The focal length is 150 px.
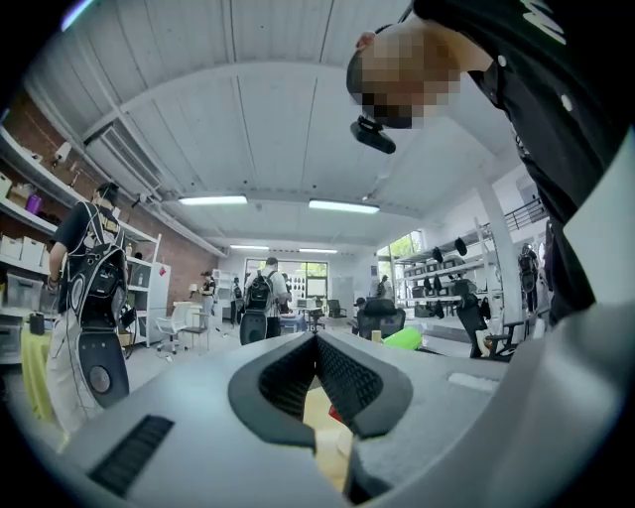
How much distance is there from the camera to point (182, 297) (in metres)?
3.404

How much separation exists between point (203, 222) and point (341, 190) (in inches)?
148.79

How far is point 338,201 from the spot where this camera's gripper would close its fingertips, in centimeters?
239.4

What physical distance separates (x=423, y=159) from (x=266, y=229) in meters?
3.931

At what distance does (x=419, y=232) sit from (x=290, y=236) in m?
7.836

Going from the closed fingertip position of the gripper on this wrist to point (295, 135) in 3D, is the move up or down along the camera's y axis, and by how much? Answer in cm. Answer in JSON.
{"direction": "up", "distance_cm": 151.7}

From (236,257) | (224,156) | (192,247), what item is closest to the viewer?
(224,156)

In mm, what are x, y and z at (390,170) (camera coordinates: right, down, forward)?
(985, -1155, 1745)

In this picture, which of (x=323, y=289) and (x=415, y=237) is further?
(x=415, y=237)

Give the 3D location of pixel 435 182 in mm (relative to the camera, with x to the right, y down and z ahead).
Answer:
(2042, -1280, 2054)

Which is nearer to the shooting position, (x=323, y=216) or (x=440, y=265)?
(x=440, y=265)

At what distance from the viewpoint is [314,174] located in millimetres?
2175

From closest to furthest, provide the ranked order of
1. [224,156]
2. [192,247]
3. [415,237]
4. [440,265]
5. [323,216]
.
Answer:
1. [224,156]
2. [440,265]
3. [323,216]
4. [192,247]
5. [415,237]

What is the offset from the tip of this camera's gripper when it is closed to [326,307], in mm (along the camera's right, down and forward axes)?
(366, 1958, 5553)

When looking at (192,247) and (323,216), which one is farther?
(192,247)

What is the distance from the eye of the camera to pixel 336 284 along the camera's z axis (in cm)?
573.8

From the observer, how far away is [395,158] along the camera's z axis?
1.754 meters

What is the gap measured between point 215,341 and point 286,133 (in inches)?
165.22

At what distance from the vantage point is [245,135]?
4.778ft

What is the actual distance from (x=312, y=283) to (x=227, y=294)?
334.8cm

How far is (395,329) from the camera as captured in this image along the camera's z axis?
135.1cm

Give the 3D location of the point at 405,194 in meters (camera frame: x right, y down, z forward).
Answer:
(1.684, -1.165, 2.519)

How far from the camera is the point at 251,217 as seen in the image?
3.489 meters

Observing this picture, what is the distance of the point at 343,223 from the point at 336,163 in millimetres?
1935

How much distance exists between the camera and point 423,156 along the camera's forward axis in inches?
63.89

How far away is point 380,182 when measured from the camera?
2270 millimetres

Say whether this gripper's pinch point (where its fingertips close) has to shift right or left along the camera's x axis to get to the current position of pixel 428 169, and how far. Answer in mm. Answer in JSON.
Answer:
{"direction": "right", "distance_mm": 1712}
